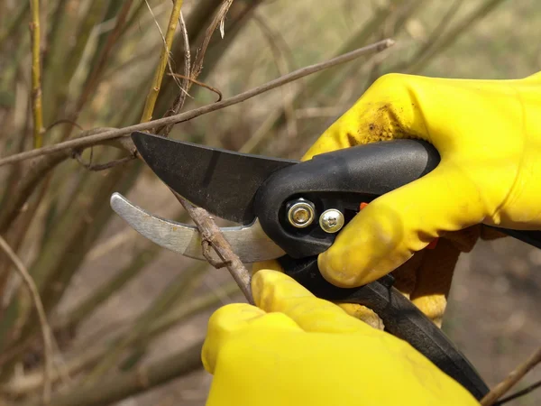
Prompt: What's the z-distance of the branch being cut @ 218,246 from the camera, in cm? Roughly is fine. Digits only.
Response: 37

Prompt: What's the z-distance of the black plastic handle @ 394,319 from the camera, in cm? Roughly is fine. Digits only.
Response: 40

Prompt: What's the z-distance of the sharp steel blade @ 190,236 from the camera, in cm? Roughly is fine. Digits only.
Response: 39

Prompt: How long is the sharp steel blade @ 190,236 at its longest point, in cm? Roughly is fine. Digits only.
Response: 7

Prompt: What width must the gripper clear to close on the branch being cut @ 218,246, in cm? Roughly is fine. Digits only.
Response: 1

